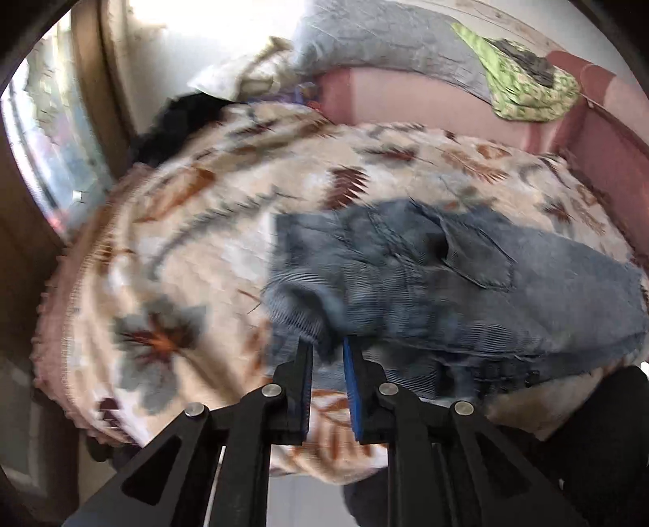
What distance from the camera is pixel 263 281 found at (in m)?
0.236

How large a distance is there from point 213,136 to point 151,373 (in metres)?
0.590

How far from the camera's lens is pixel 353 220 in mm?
221

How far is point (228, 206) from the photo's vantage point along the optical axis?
32.2cm

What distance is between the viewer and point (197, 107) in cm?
50.9

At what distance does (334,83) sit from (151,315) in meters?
0.698

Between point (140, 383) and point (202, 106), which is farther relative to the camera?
point (202, 106)

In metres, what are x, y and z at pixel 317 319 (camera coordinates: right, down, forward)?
(-0.003, 0.020, 0.122)

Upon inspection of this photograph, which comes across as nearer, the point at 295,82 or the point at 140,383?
the point at 140,383

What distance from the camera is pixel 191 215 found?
0.310 meters

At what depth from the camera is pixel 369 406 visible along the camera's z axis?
72 millimetres

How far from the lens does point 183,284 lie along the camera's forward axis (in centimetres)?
23.6

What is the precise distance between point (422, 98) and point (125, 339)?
0.816 m

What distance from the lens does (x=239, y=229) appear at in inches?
11.32

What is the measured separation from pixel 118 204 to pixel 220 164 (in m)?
0.241

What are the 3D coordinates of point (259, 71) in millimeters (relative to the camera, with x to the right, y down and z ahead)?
(-174, -566, 489)

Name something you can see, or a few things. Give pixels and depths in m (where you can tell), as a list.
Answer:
- blue corduroy pants (446, 276)
- patterned blanket (183, 210): 0.316 m

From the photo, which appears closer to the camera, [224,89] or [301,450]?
[301,450]
